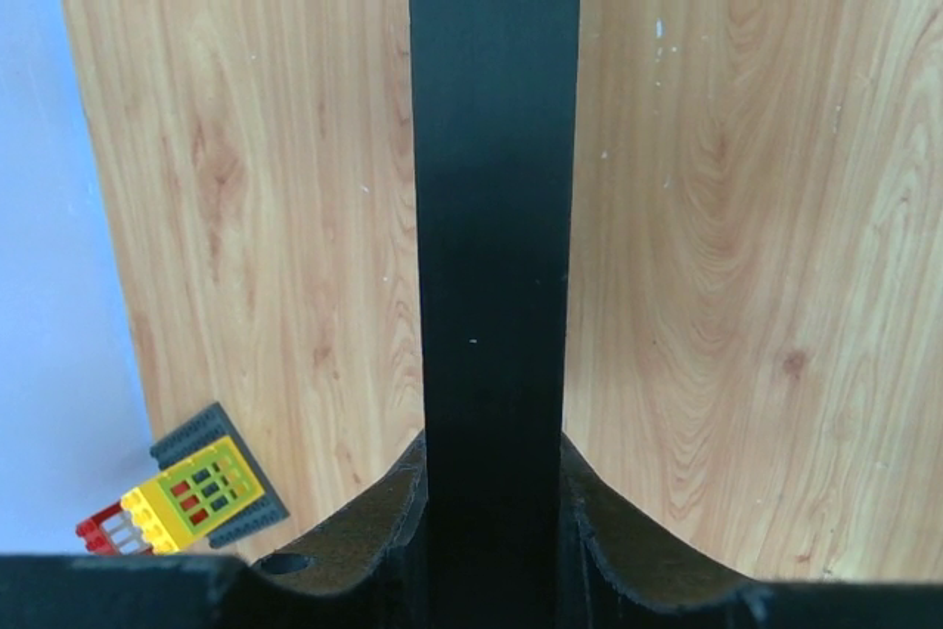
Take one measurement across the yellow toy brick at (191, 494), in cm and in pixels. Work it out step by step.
True span ≈ 6.4 cm
Edges: (172, 465), (214, 528)
Span in pixels = √((214 - 172)² + (528 - 465)²) = 76 px
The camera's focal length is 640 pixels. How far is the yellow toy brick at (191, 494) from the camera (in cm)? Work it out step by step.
Distance = focal length × true span / span in pixels = 640 × 6.4 / 76 = 53.9 cm
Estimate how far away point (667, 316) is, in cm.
38.7
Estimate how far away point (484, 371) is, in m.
0.090
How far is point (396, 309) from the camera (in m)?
0.473
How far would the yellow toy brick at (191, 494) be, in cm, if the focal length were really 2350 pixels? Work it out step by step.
Distance = focal length × true span / span in pixels = 2350 × 6.4 / 76 = 197.9 cm
